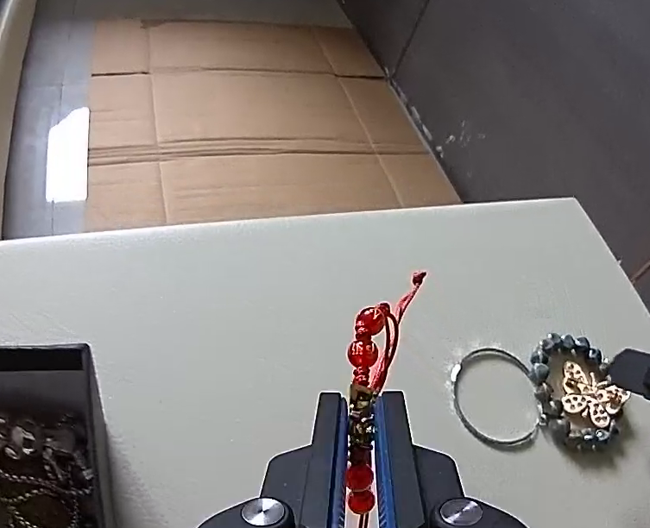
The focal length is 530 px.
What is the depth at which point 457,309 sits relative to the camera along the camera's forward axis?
0.868 ft

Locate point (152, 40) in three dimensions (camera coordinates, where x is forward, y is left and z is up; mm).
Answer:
(1089, 397, 507)

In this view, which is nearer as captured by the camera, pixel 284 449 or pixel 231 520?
pixel 231 520

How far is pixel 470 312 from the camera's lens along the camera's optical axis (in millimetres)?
266

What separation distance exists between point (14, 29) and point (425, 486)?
86.5cm

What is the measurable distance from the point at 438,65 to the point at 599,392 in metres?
0.931

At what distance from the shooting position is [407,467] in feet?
0.282

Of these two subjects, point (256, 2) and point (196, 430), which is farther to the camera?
point (256, 2)

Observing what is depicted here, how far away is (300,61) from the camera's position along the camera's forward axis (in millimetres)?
1171

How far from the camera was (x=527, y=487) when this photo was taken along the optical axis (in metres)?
0.214

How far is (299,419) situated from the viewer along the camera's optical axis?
0.684ft

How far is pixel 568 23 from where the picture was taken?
0.714 meters

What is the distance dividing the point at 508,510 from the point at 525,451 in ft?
0.103

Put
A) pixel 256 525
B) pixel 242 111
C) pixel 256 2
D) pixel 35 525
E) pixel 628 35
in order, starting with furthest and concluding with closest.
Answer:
pixel 256 2, pixel 242 111, pixel 628 35, pixel 35 525, pixel 256 525

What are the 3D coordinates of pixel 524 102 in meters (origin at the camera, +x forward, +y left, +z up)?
(0.831, -0.336, 0.277)

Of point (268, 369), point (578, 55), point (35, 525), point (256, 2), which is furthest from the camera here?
point (256, 2)

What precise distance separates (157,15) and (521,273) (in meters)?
1.187

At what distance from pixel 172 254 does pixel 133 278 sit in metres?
0.022

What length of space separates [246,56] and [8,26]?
604 mm

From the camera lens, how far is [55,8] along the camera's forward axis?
1080 millimetres

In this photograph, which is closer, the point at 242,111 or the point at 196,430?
the point at 196,430

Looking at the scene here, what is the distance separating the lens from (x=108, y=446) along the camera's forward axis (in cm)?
18.0

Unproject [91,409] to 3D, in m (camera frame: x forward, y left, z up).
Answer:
(0.132, 0.064, -0.039)
